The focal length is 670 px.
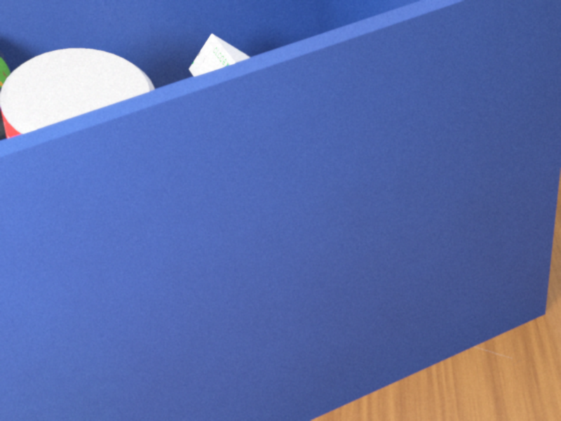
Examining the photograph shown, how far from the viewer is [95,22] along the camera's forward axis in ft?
1.656

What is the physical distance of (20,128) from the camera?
35.4 cm

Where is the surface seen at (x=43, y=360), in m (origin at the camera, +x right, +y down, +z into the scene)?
(-0.103, 0.065, 0.290)

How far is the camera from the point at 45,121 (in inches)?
14.01

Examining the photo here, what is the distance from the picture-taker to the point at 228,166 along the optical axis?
27.2 centimetres

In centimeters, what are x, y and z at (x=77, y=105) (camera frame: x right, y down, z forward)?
(-11.2, -5.8, 36.8)

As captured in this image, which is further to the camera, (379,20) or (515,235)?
(515,235)

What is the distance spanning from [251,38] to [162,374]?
326 millimetres

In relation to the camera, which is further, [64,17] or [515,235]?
[64,17]

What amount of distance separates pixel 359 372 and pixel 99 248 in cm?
17.7

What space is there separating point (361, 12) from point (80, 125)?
11.58 inches

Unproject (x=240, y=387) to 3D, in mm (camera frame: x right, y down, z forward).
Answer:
(-21, 92, 348)

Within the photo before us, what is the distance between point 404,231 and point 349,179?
0.050 metres

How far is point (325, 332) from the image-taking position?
349mm

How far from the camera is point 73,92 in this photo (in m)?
0.375

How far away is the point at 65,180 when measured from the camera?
0.249 metres

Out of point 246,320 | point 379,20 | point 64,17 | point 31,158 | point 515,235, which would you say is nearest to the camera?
point 31,158

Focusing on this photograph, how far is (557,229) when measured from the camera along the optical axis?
1.548 ft

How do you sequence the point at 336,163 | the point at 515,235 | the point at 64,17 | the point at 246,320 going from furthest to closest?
1. the point at 64,17
2. the point at 515,235
3. the point at 246,320
4. the point at 336,163

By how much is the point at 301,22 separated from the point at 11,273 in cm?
37.7

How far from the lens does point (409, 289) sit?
1.165ft

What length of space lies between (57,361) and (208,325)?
69 millimetres
